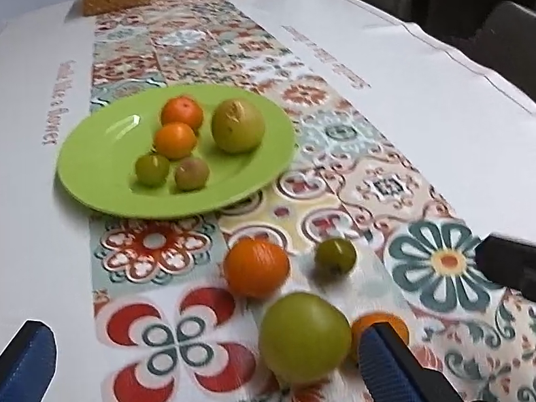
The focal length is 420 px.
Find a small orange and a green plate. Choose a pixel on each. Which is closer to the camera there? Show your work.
Small orange: pixel (254, 264), depth ≈ 24.1 cm
Green plate: pixel (100, 151), depth ≈ 38.9 cm
Compare the depths: 24.1 < 38.9
Closer: small orange
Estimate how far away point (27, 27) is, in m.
0.890
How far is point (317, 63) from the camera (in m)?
0.532
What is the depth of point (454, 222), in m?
0.292
